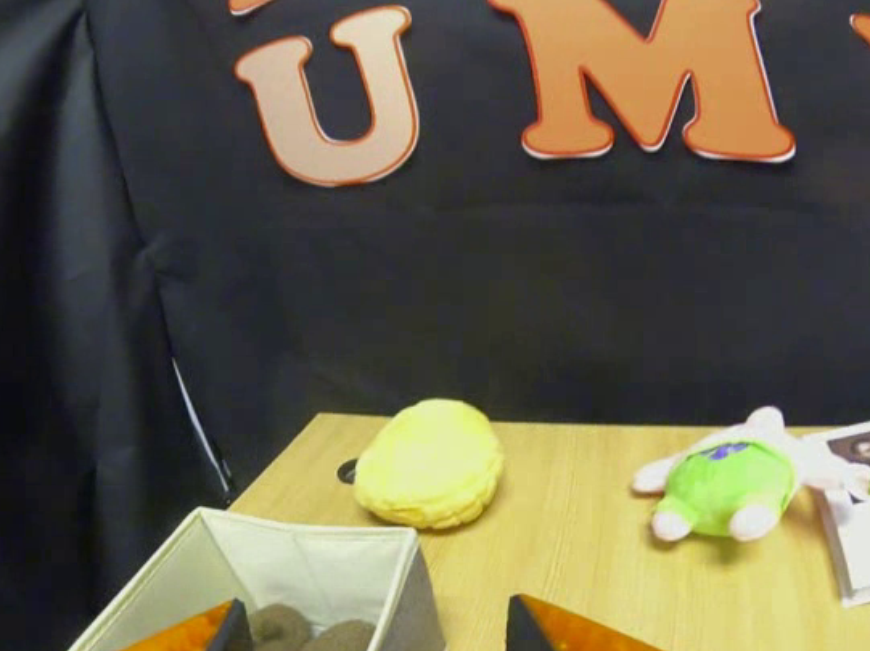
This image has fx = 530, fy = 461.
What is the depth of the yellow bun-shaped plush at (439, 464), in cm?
55.7
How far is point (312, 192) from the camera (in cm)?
77.6
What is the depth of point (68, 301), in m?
0.795
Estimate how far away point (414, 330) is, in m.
0.821
